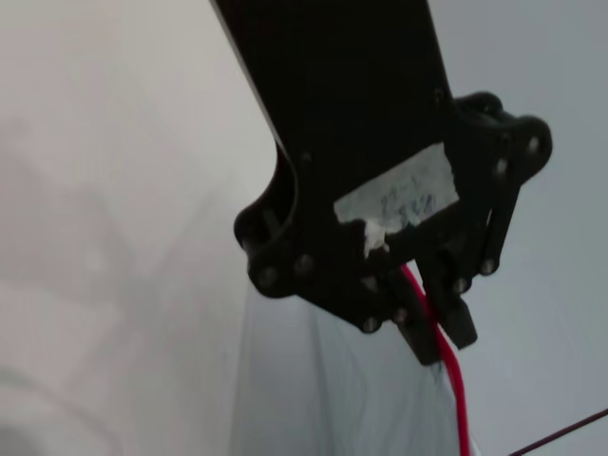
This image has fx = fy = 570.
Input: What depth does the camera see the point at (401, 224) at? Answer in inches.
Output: 3.7 inches
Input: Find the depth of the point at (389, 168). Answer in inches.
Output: 3.5 inches
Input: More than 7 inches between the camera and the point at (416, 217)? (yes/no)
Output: No
